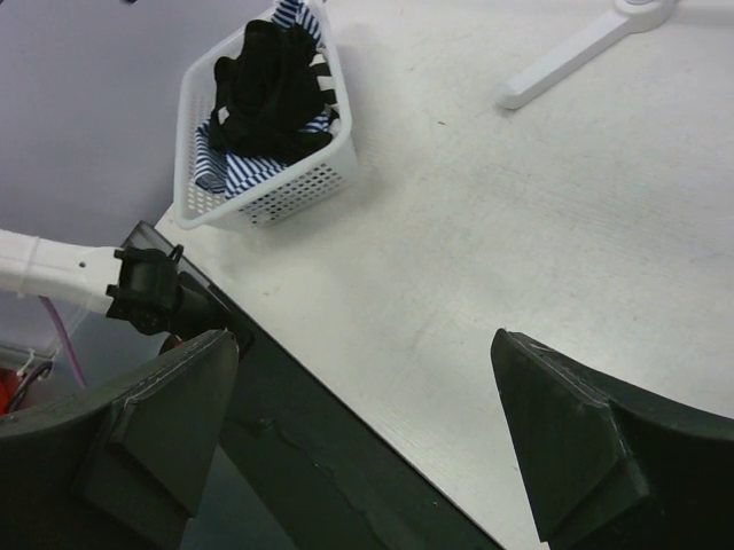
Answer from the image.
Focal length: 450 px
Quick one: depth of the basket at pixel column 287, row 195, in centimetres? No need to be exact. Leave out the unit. 57
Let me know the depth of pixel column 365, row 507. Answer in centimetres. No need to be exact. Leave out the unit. 43
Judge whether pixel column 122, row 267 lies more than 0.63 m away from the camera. no
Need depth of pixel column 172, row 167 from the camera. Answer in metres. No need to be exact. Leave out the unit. 0.80
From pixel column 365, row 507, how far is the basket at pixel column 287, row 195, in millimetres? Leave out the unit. 365
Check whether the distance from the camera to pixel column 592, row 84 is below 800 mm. yes
